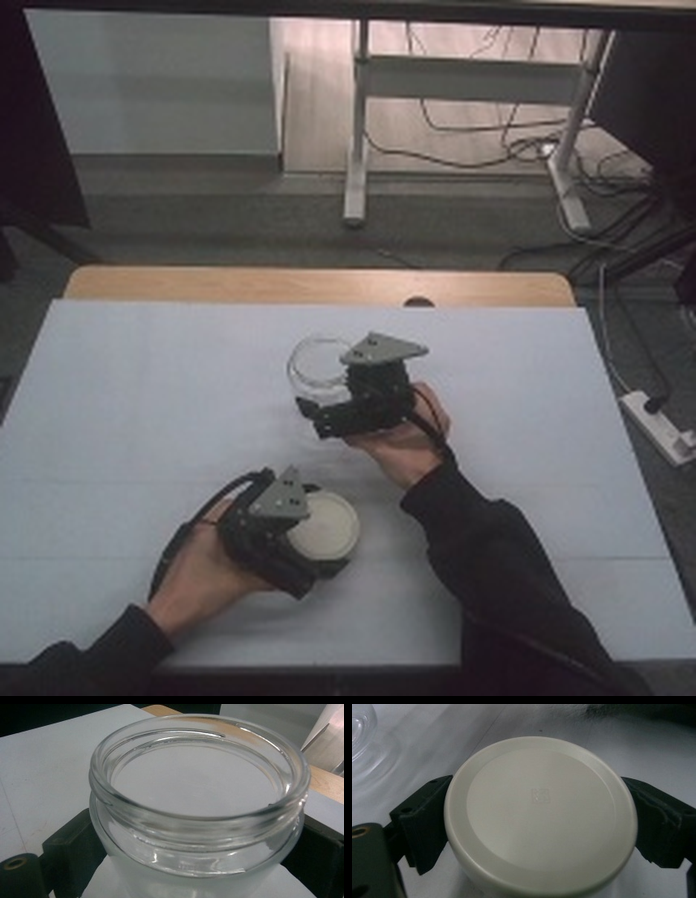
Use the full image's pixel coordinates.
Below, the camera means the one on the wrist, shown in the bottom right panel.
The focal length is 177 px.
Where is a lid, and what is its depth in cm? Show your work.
Location: (540, 813)
Endpoints: (444, 816), (636, 816)
Size in pixels = 636 - 444 = 192 px
True size: about 7.8 cm
Distance from the camera = focal length * true size / size in pixels = 177 * 7.8 / 192 = 7.2 cm
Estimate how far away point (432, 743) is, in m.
0.16
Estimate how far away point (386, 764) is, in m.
0.15
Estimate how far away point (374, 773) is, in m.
0.14
